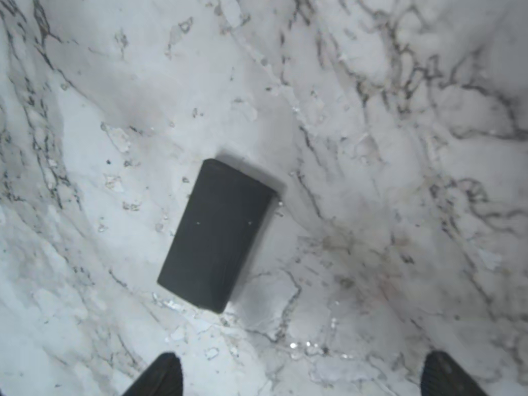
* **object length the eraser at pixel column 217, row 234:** 4.5 cm
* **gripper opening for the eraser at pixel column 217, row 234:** 2.4 cm
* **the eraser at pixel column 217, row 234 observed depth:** 11.2 cm
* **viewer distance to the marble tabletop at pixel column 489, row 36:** 10.2 cm
